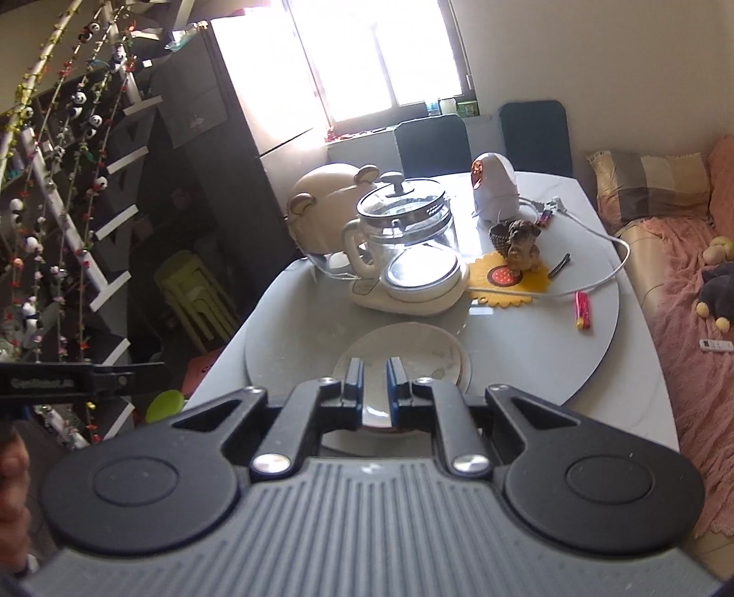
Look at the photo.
### distance camera the small brown figurine @ (x=521, y=244)
No need to be exact.
22 inches

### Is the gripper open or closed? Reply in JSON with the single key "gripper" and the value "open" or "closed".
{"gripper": "open"}

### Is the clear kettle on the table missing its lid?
No, the kettle has its lid on.

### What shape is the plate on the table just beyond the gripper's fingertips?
The plate is round.

